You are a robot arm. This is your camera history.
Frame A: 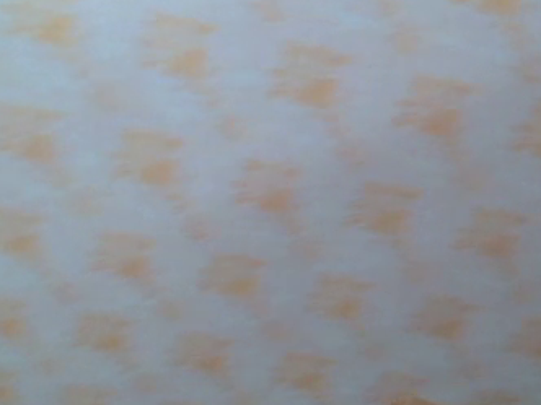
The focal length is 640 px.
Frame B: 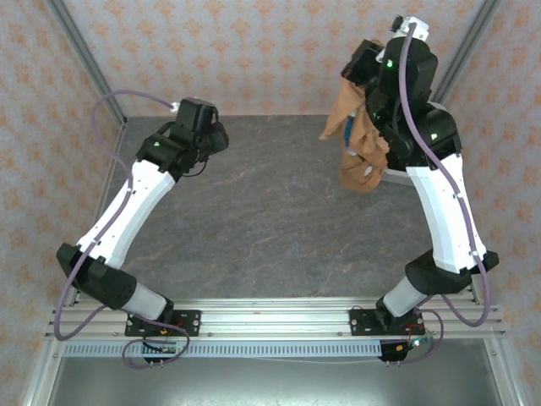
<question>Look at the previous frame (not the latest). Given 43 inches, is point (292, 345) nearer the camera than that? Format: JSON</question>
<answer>{"value": true}</answer>
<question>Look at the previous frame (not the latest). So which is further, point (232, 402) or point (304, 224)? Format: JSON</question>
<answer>{"value": "point (232, 402)"}</answer>
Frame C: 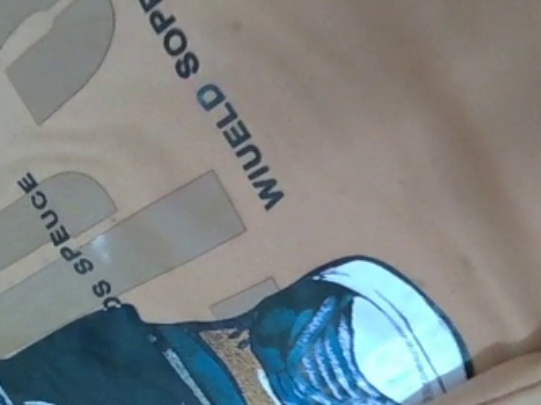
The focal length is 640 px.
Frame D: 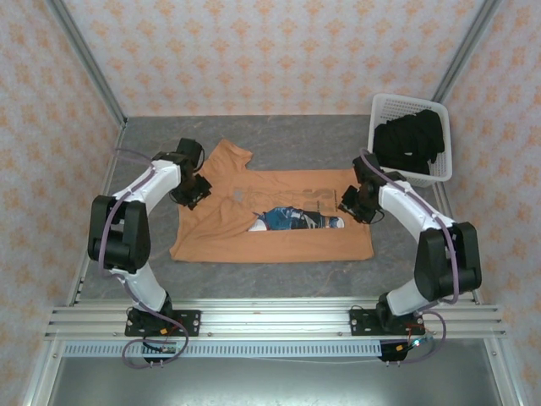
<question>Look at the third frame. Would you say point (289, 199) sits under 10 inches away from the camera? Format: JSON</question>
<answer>{"value": true}</answer>
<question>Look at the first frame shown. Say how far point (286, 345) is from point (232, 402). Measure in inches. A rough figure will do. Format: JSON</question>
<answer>{"value_in": 4}</answer>
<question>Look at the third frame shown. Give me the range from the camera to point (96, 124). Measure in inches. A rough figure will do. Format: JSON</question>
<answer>{"value_in": 7}</answer>
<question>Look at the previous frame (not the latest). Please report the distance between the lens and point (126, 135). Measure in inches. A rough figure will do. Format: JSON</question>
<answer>{"value_in": 6}</answer>
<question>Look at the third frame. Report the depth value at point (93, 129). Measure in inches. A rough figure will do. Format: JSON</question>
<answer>{"value_in": 7}</answer>
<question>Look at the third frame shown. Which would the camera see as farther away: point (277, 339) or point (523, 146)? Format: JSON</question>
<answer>{"value": "point (277, 339)"}</answer>
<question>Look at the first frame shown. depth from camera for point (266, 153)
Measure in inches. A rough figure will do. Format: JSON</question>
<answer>{"value_in": 20}</answer>
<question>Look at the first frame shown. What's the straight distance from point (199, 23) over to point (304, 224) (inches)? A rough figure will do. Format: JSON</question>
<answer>{"value_in": 7}</answer>
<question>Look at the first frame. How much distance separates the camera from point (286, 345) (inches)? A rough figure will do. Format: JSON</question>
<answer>{"value_in": 23}</answer>
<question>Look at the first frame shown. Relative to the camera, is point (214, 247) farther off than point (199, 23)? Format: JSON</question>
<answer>{"value": true}</answer>
